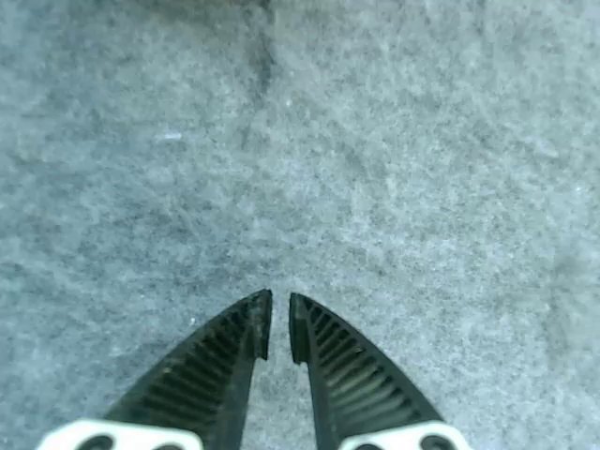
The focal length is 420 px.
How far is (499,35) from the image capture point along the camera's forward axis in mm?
149

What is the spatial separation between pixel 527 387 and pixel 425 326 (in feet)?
0.134

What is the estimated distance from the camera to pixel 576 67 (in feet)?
0.504

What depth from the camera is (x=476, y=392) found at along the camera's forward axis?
0.451ft

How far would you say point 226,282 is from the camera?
0.417 feet

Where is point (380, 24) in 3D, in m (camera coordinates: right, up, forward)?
(0.023, 0.067, 0.142)

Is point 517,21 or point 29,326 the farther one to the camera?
point 517,21

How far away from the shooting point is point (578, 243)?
0.148 meters

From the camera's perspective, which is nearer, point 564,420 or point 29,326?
point 29,326

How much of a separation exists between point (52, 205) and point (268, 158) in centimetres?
6.3

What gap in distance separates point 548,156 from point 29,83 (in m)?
0.168

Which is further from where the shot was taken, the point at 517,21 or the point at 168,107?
the point at 517,21

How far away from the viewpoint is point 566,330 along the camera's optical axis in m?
0.144

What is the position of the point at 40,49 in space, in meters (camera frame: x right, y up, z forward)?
(-0.079, 0.052, 0.124)

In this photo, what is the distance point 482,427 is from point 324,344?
0.241ft

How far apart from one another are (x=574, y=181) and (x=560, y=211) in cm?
1.2

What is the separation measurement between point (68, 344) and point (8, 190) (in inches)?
1.82

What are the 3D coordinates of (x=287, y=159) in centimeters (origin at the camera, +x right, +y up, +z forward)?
(-0.8, 2.1, 13.3)

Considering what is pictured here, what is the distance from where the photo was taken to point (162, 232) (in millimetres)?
125

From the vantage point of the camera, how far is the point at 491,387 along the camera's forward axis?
0.455 feet

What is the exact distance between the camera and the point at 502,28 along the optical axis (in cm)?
15.0
